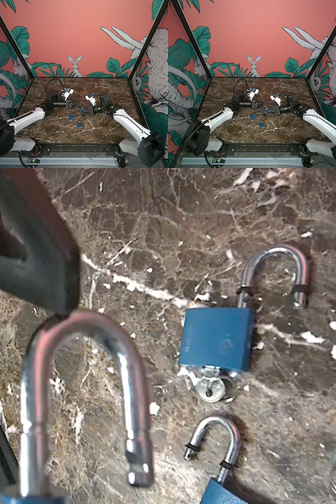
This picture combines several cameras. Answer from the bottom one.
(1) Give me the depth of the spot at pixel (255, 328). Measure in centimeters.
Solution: 30.0 cm
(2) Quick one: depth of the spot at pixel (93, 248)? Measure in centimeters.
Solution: 39.7 cm
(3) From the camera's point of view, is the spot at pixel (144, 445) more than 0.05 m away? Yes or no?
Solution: Yes
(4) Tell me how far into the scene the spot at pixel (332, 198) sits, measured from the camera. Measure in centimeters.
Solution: 29.7 cm
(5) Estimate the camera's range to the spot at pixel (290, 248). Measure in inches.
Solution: 11.7 in
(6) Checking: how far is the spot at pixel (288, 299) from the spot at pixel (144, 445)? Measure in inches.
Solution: 8.7 in
